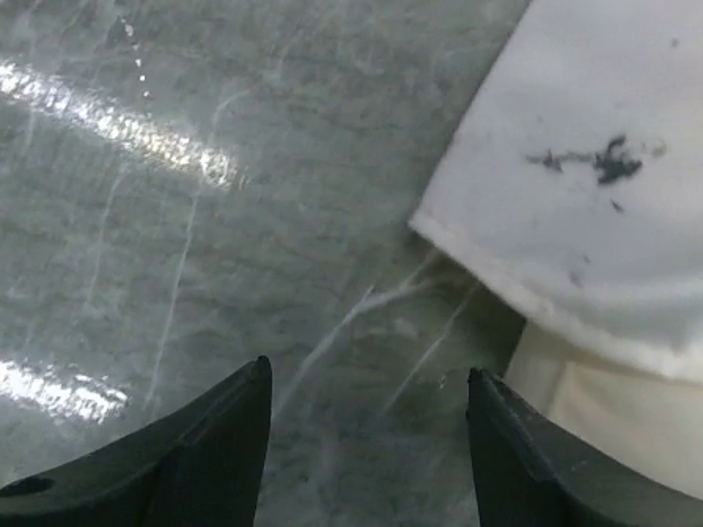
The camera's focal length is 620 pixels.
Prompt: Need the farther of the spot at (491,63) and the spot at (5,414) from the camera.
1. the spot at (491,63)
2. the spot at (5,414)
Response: 1

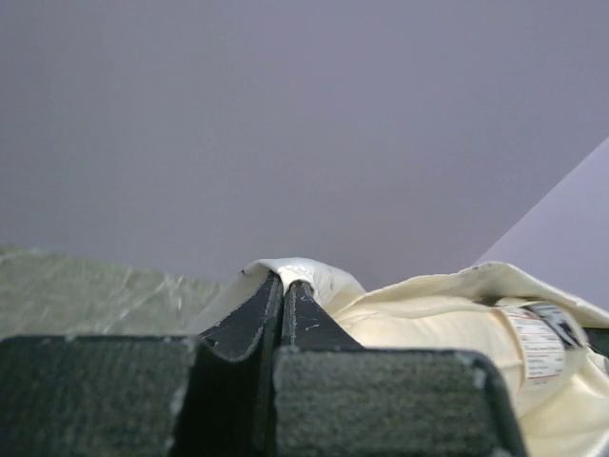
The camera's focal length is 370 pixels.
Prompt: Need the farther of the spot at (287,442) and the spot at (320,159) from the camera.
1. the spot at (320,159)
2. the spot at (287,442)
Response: 1

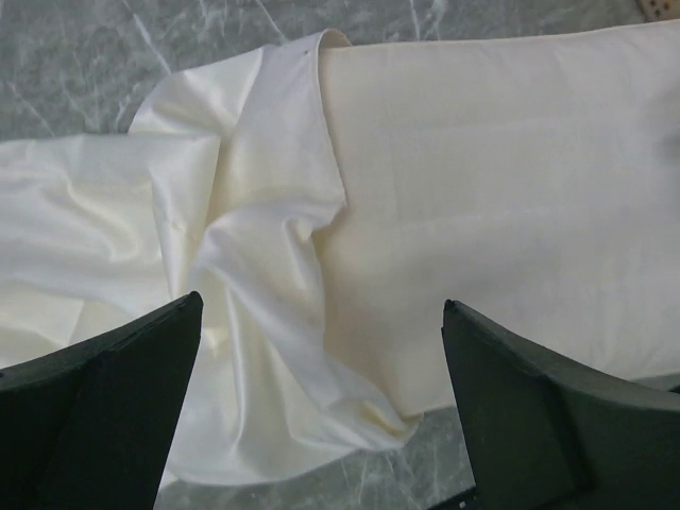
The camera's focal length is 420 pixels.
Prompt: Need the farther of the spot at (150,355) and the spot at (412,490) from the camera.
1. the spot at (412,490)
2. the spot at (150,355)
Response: 1

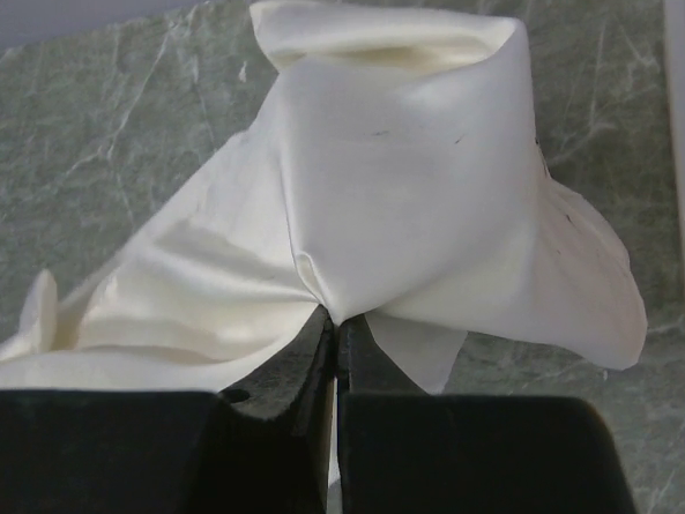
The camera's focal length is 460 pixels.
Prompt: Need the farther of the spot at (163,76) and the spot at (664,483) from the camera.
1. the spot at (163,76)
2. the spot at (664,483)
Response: 1

